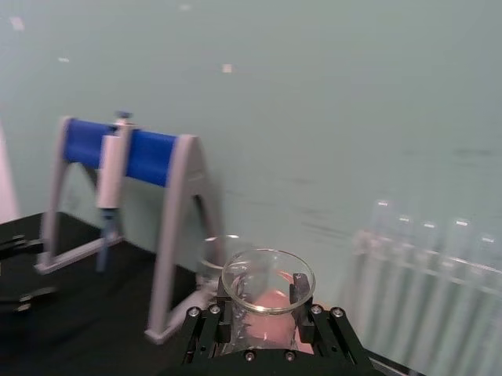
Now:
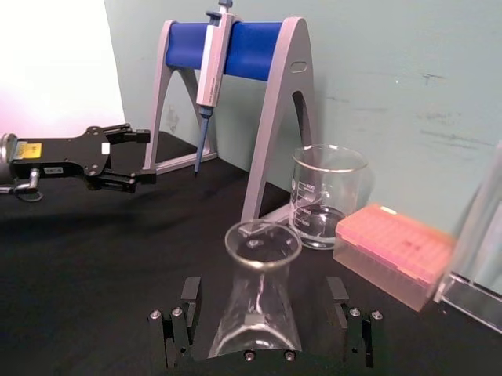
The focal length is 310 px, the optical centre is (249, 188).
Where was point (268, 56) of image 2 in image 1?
[167, 164]
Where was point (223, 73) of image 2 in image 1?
[125, 175]
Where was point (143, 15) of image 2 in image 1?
[35, 96]
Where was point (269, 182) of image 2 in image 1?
[178, 266]
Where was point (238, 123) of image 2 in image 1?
[144, 208]
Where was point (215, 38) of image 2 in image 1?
[115, 147]
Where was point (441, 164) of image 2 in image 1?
[320, 249]
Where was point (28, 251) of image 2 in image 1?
out of view
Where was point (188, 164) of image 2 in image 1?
[92, 252]
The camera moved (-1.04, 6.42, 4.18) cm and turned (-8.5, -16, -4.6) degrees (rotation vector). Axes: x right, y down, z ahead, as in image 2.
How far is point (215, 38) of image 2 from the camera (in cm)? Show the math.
In image 1: (115, 147)
Lens distortion: small
Without the rotation = (115, 147) rotated by (8.5, 16, 4.6) degrees = (212, 97)
Shift in y = 97 - 38 = 59 px
Pixels from centre = 97 - 188 = -91 px
Depth = (focal length * move down - pixels from centre * move ahead) / shift = (310 * 6.42 - (-91) * 4.18) / 59 = (1990.2 - (-380.38)) / 59 = 2370.58 / 59 = 40.2 cm
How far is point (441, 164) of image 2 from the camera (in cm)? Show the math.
In image 1: (320, 249)
Lens distortion: small
Without the rotation = (320, 249) rotated by (8.5, 16, 4.6) degrees = (414, 216)
Shift in y = 216 - 164 = 52 px
Pixels from centre = 216 - 188 = 28 px
Depth = (focal length * move down - pixels from centre * move ahead) / shift = (310 * 6.42 - 28 * 4.18) / 52 = (1990.2 - 117.04) / 52 = 1873.16 / 52 = 36.0 cm
